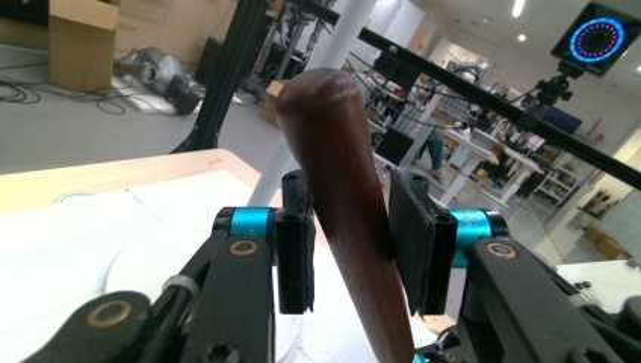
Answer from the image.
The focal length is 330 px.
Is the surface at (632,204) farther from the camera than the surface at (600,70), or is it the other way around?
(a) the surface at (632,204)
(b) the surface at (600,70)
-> a
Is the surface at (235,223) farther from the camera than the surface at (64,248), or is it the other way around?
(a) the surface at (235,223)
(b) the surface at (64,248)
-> b
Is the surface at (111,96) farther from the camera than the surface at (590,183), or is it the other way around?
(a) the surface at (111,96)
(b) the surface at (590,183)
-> b
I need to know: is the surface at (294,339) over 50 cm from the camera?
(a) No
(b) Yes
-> a
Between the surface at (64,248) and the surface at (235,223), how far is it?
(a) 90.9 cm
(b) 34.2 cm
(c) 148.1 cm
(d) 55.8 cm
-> b
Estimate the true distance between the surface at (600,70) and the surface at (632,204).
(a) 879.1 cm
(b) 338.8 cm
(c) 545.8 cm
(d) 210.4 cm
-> c
